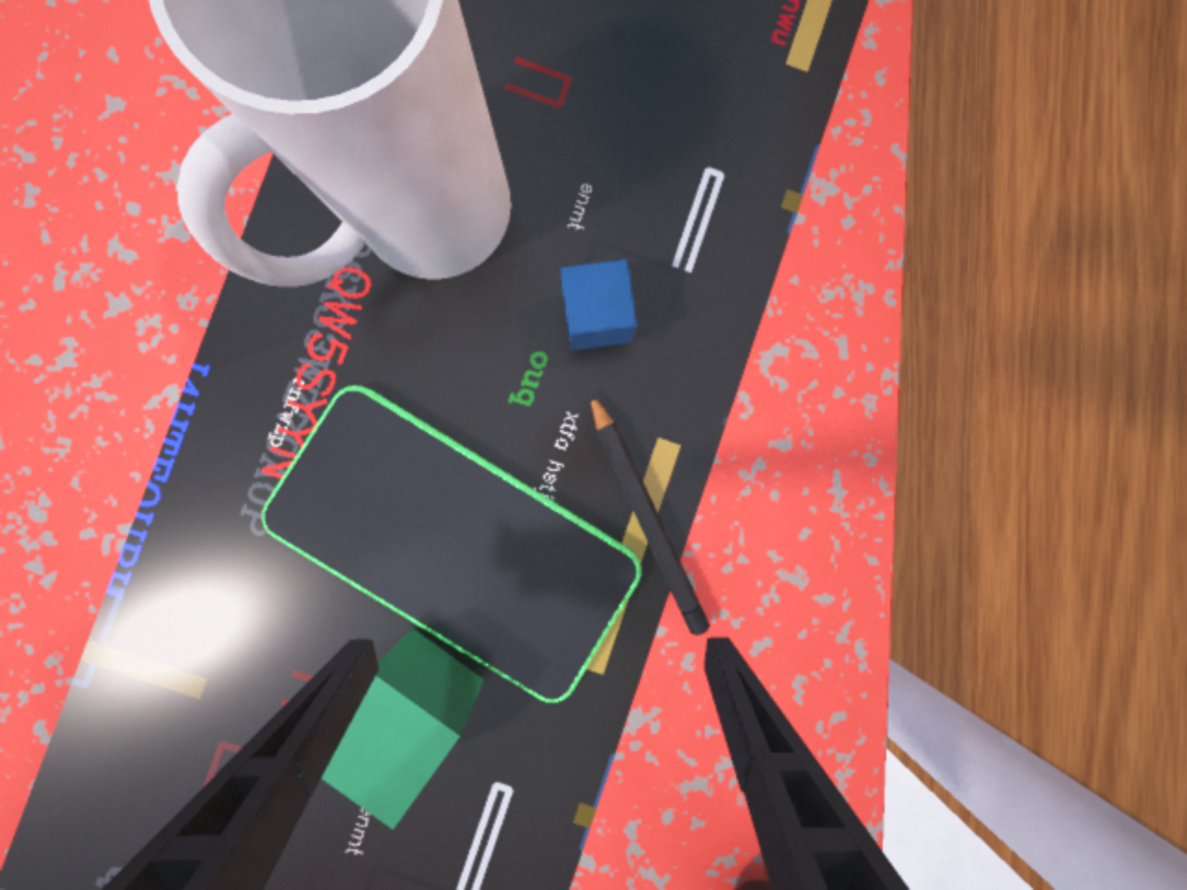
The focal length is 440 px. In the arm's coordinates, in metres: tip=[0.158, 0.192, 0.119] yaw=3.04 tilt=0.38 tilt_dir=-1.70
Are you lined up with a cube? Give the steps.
Cube: at (598, 305)
Going straight down, the gripper lands at: (560, 560)
Gap right in the image ≈ 0.016 m
Gap up in the image ≈ 0.104 m
Image right, in the arm's axes = (cos(yaw), sin(yaw)) = (cos(3.04), sin(3.04)) = (-0.995, 0.101)
Image up, in the arm's axes = (-sin(yaw), cos(yaw)) = (-0.101, -0.995)
Move = gap right * image right + gap up * image up = 0.016 * (-0.995, 0.101) + 0.104 * (-0.101, -0.995) = (-0.026, -0.102) m
New position = tip + move = (0.158, 0.192) + (-0.026, -0.102) = (0.132, 0.090) m
Distance to move = sqrt((-0.026)^2 + (-0.102)^2) = 0.105 m
Lined up (within 0.02 m)? 0.105 >= 0.02, so no
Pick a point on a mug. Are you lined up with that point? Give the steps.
Mug: at (351, 145)
Going straight down, the gripper lands at: (560, 560)
Gap right in the image ≈ -0.050 m
Gap up in the image ≈ 0.125 m
Image right, in the arm's axes = (cos(yaw), sin(yaw)) = (cos(3.04), sin(3.04)) = (-0.995, 0.101)
Image up, in the arm's axes = (-sin(yaw), cos(yaw)) = (-0.101, -0.995)
Move = gap right * image right + gap up * image up = -0.050 * (-0.995, 0.101) + 0.125 * (-0.101, -0.995) = (0.037, -0.129) m
New position = tip + move = (0.158, 0.192) + (0.037, -0.129) = (0.195, 0.063) m
Distance to move = sqrt(0.037^2 + (-0.129)^2) = 0.134 m
Lined up (within 0.02 m)? 0.134 >= 0.02, so no
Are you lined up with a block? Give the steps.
Block: at (403, 727)
Going straight down, the gripper lands at: (560, 560)
Gap right in the image ≈ -0.053 m
Gap up in the image ≈ -0.050 m
Image right, in the arm's axes = (cos(yaw), sin(yaw)) = (cos(3.04), sin(3.04)) = (-0.995, 0.101)
Image up, in the arm's axes = (-sin(yaw), cos(yaw)) = (-0.101, -0.995)
Move = gap right * image right + gap up * image up = -0.053 * (-0.995, 0.101) + (-0.050) * (-0.101, -0.995) = (0.058, 0.044) m
New position = tip + move = (0.158, 0.192) + (0.058, 0.044) = (0.216, 0.236) m
Distance to move = sqrt(0.058^2 + 0.044^2) = 0.073 m
Lined up (within 0.02 m)? 0.073 >= 0.02, so no
